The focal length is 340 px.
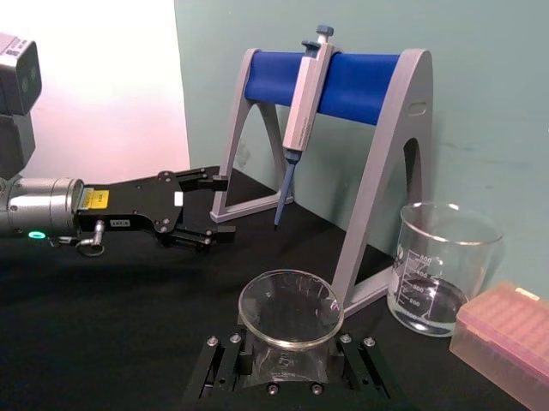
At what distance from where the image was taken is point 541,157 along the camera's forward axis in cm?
31.5

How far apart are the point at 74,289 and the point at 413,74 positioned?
44.2 cm

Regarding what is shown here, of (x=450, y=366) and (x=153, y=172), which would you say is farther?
(x=153, y=172)

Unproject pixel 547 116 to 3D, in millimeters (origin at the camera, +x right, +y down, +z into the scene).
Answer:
(250, -81, 304)

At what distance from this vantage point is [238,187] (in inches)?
28.78

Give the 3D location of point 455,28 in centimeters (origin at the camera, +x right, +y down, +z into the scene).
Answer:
(19.3, -18.6, 35.1)

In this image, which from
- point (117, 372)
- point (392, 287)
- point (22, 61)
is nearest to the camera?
point (22, 61)

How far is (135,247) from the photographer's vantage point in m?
0.497

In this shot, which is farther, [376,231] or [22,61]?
[376,231]

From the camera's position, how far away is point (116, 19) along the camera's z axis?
87.2cm

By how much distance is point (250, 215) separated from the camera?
0.607m

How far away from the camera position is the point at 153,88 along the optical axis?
3.222 ft

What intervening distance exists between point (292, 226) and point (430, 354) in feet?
0.959

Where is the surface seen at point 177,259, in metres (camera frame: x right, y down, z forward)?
(-0.133, 0.076, 0.471)

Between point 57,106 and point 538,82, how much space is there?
3.297ft

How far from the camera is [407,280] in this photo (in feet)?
1.136

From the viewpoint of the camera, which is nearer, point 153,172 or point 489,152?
point 489,152

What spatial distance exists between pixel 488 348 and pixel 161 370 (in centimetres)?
29.6

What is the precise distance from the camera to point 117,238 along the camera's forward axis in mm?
519

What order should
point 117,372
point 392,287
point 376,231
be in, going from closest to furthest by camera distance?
1. point 117,372
2. point 392,287
3. point 376,231

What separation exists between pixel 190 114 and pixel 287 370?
3.204ft

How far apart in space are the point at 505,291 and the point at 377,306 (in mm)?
130

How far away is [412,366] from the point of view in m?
0.318
